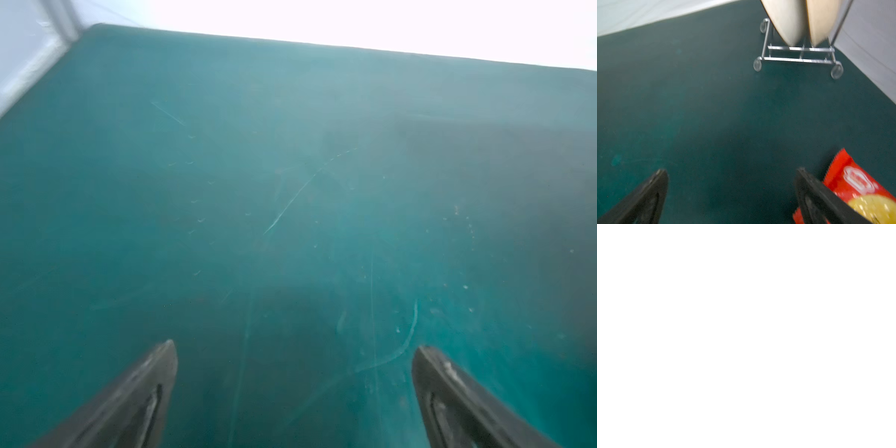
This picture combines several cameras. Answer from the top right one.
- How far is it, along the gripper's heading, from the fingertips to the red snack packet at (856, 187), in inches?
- 0.7 inches
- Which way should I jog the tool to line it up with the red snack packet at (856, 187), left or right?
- right
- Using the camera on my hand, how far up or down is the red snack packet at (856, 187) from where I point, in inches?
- 1.4 inches down
